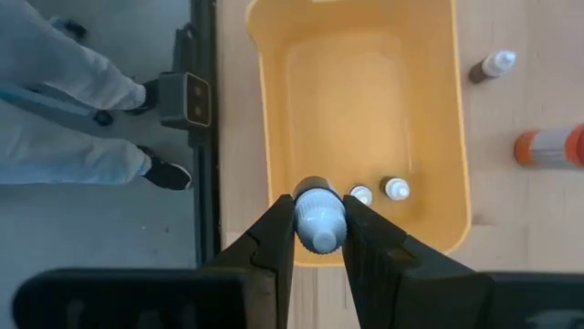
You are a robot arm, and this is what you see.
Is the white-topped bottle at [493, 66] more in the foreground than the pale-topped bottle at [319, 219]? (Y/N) N
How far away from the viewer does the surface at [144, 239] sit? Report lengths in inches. About 44.0 inches from the camera.
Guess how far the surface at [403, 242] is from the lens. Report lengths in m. Maybe 0.068 metres.
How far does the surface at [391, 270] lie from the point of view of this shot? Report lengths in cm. 6.5 centimetres from the camera.
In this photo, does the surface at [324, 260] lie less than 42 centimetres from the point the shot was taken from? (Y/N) Y
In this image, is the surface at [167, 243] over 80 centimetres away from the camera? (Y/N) Y
